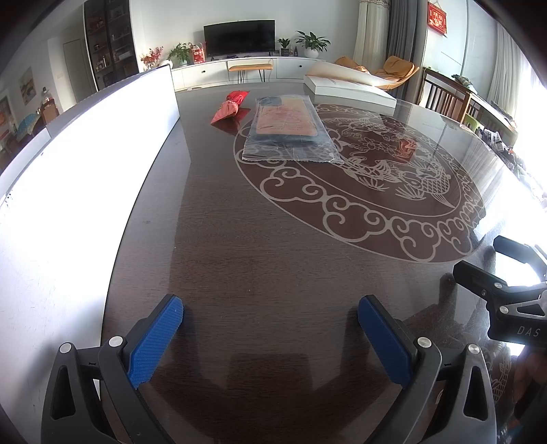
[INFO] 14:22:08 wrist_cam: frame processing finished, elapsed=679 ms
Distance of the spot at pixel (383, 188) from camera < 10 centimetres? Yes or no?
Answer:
no
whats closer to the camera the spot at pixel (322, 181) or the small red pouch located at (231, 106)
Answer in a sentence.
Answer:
That's the spot at pixel (322, 181).
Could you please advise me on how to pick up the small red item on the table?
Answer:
Grip it gently across its narrow middle and lift it straight up so that it doesn't slide on the glossy surface.
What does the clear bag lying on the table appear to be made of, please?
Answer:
It appears to be made of thin, transparent plastic.
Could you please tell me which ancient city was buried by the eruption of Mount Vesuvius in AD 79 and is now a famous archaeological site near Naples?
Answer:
That city was Pompeii.
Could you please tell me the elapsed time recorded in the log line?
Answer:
The recorded elapsed time is 679 ms.
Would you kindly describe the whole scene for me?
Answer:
A glossy dark brown table with a decorative round pattern fills most of the view, with a clear bag, a small red item and a flat white object towards its far end. Behind it is a bright room with a television on a white cabinet, some potted plants and a tan chair. Black gripper parts with blue pads reach in from the bottom and right edges.
